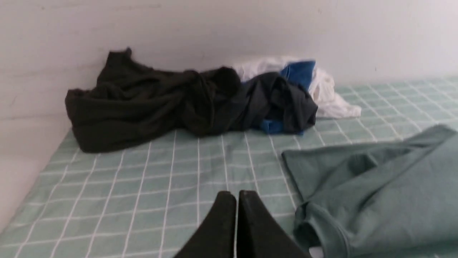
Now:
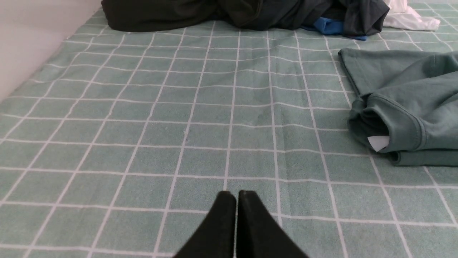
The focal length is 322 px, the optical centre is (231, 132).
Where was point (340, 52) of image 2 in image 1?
[282, 154]
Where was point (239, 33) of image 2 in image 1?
[198, 141]
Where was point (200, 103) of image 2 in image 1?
[169, 226]
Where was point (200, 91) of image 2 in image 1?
[169, 212]
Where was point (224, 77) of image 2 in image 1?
[188, 193]
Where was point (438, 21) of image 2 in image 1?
[359, 108]
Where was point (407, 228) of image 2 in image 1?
out of view
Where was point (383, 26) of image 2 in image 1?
[316, 119]
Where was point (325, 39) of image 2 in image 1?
[270, 139]
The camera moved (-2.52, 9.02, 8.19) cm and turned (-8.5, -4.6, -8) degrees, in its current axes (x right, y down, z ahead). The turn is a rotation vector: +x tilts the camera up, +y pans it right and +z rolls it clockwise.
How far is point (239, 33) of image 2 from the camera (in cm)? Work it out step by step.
In image 1: (198, 141)
Lens distortion: small
Without the rotation = (198, 141) rotated by (8.5, 4.6, 8) degrees = (226, 90)
Parallax in y = 90 − 33 = 57 px
Pixels from centre = 90 − 132 = -42 px
Depth = (focal length × move down − pixels from centre × move ahead) / parallax = (322 × 9.02 − (-42) × 8.19) / 57 = (2904.44 − (-343.98)) / 57 = 3248.42 / 57 = 57.0 cm
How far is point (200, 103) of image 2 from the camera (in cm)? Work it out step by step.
In image 1: (169, 226)
Lens distortion: small
Without the rotation = (169, 226) rotated by (8.5, 4.6, 8) degrees = (188, 168)
Parallax in y = 168 − 103 = 65 px
Pixels from centre = 168 − 132 = 36 px
Depth = (focal length × move down − pixels from centre × move ahead) / parallax = (322 × 9.02 − 36 × 8.19) / 65 = (2904.44 − 294.84) / 65 = 2609.6 / 65 = 40.1 cm
